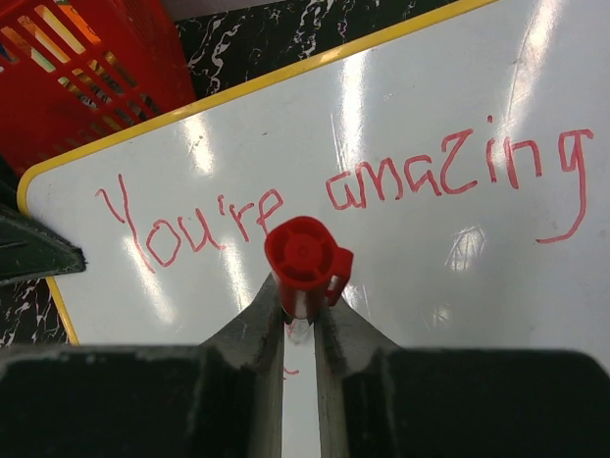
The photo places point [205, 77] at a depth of 52.8cm.
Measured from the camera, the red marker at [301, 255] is 7.1cm away.
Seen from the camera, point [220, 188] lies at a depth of 21.5cm.
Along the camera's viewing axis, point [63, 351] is 3.4cm out.
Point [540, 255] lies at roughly 18.2cm from the camera.
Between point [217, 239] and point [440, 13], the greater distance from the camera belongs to point [217, 239].
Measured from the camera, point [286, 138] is 20.1cm away.
